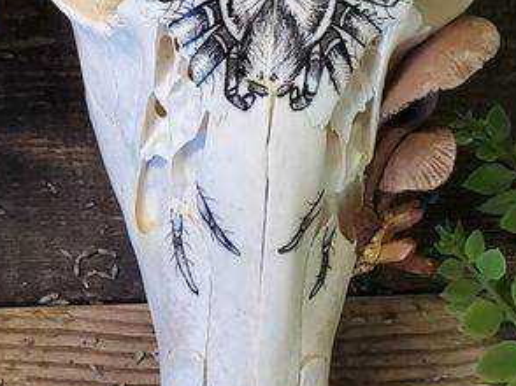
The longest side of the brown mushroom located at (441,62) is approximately 3 cm.
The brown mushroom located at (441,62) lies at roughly 51 cm from the camera.
